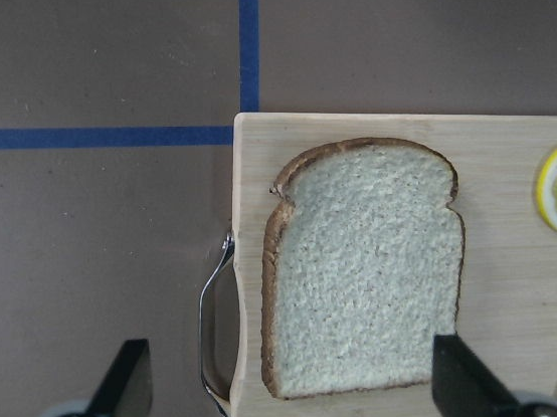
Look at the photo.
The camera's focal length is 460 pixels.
the bread lateral displacement relative to the gripper: 1.7 inches to the right
fingertip approach offset of the bread: 3.1 inches
